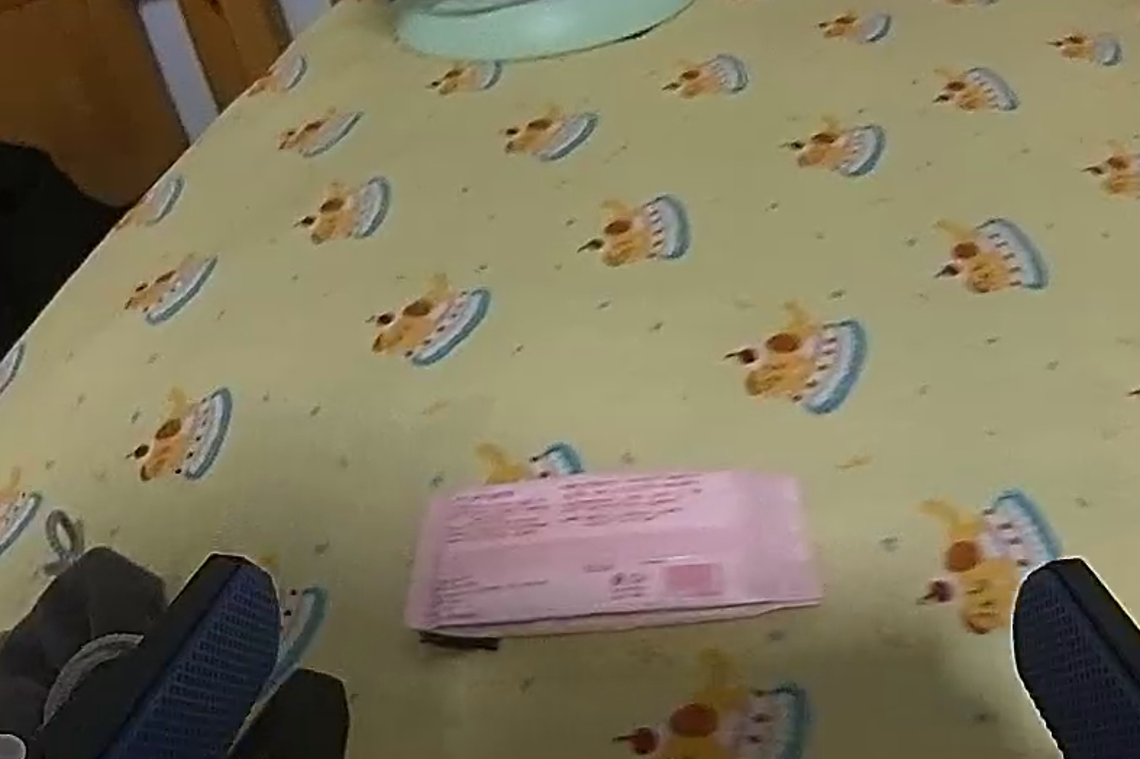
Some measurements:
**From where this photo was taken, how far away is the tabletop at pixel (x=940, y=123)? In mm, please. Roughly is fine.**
336 mm.

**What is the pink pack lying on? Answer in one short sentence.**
The pink pack is lying on a yellow patterned cloth.

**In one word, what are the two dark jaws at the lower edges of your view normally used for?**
Gripping

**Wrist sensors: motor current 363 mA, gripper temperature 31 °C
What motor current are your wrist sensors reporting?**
363 mA

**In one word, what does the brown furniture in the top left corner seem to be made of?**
Wood

